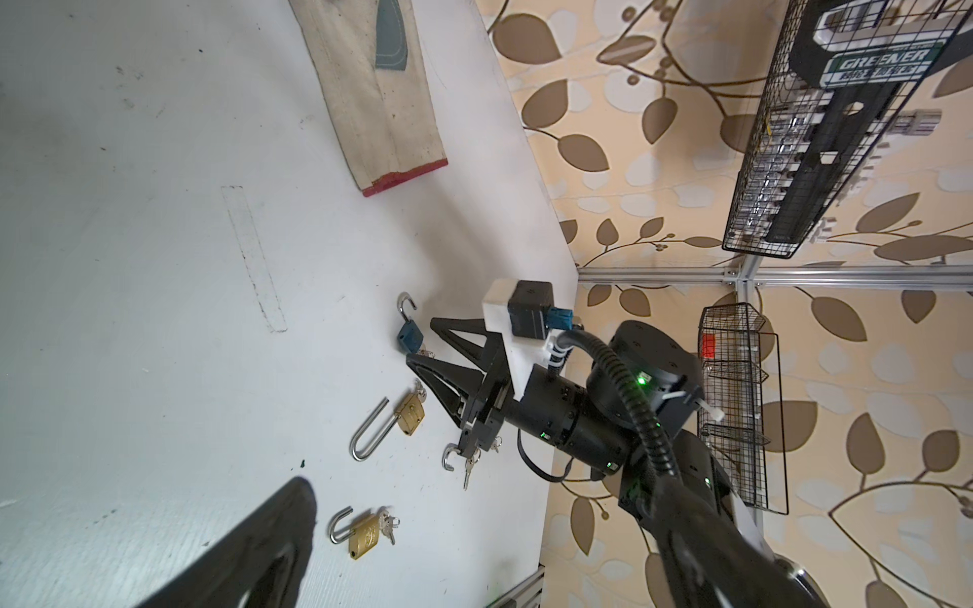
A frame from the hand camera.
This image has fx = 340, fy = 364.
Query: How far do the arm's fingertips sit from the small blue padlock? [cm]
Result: 25 centimeters
